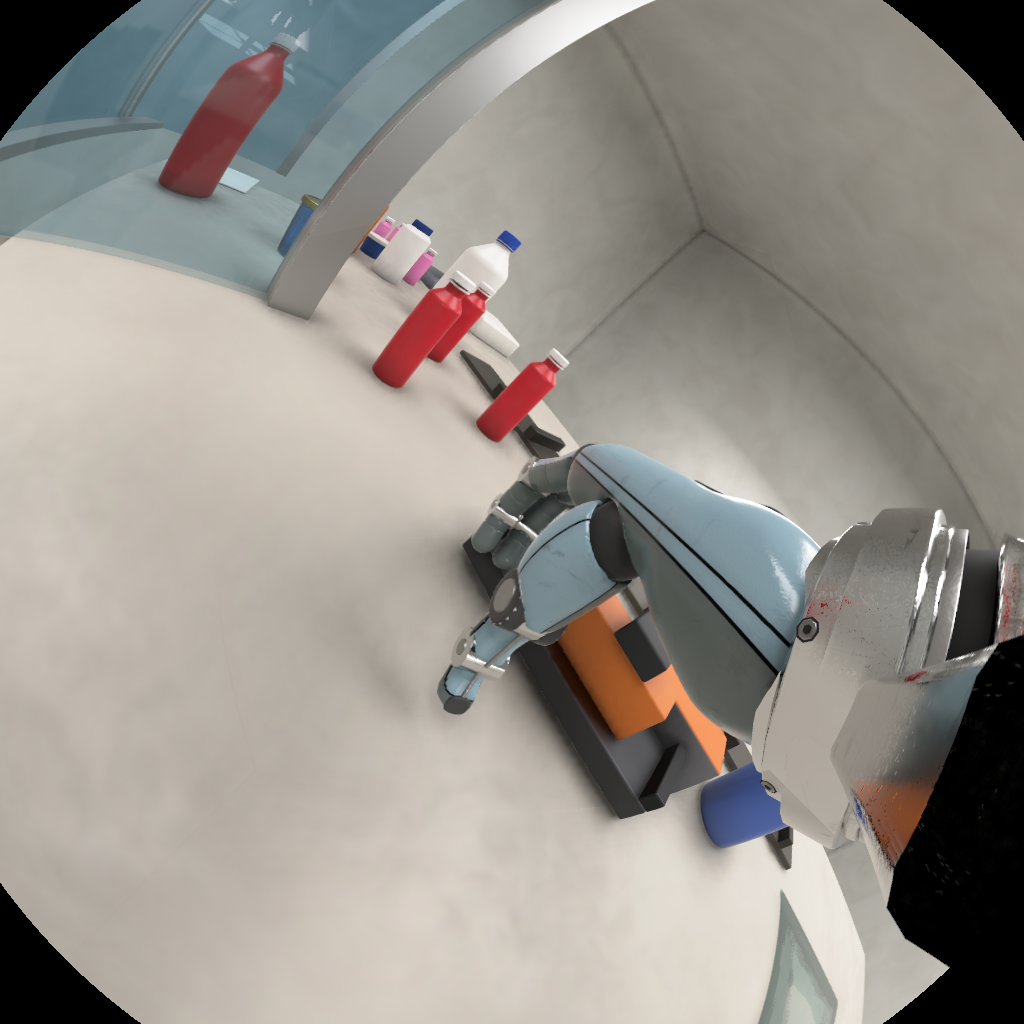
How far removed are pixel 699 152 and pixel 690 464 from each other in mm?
2744

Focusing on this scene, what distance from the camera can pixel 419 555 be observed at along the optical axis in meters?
0.23

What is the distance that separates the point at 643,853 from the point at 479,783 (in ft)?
0.47

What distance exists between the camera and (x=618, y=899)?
13.3 cm

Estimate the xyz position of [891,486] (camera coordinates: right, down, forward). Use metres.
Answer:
(3.060, -0.206, 1.978)

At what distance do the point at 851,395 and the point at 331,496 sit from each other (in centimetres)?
368.5

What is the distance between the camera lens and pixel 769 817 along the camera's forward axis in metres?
0.19

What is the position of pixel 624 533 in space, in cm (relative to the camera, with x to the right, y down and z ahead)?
(3.0, 0.6, 10.0)

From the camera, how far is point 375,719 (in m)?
0.14

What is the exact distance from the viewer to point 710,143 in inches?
62.36

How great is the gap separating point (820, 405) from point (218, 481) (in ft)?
11.88

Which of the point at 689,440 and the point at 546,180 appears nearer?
the point at 546,180

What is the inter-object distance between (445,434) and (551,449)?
0.773ft

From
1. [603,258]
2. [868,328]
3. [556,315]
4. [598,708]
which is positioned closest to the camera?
[598,708]

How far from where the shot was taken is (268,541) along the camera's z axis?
0.517ft

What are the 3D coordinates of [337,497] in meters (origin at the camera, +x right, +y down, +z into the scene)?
(-0.104, -0.009, 0.212)

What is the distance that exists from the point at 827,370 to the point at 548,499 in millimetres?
3600

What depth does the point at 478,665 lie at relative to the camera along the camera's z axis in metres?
0.14

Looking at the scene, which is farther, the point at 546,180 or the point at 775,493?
the point at 775,493

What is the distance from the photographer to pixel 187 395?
0.526 ft

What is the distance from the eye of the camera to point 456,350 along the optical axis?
2.064ft

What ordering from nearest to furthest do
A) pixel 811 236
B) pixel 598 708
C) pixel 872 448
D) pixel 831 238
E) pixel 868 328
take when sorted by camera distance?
pixel 598 708
pixel 831 238
pixel 811 236
pixel 868 328
pixel 872 448

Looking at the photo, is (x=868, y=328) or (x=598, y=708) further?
(x=868, y=328)
